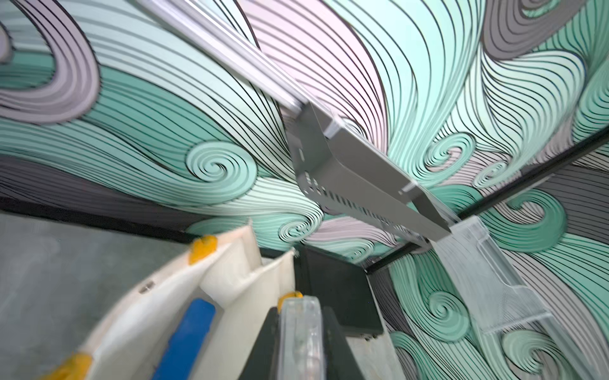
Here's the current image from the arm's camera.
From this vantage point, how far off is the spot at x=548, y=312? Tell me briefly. About 50.9 centimetres from the camera.
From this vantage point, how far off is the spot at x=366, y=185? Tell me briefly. About 27.4 centimetres from the camera.
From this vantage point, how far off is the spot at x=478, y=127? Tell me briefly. About 47.1 centimetres from the camera.
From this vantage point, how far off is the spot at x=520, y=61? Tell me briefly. About 37.6 centimetres from the camera.
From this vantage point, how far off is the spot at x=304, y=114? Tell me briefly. About 30.2 centimetres from the camera.
